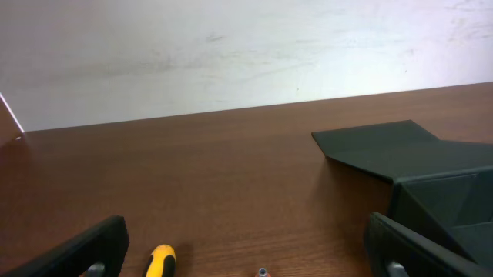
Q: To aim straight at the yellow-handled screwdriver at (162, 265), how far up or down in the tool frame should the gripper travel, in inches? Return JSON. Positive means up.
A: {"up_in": -5.5}
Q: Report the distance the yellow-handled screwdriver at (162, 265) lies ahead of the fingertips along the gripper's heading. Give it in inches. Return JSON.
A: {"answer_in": 3.5}
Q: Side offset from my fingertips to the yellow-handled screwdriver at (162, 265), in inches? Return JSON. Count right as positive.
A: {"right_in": -3.2}
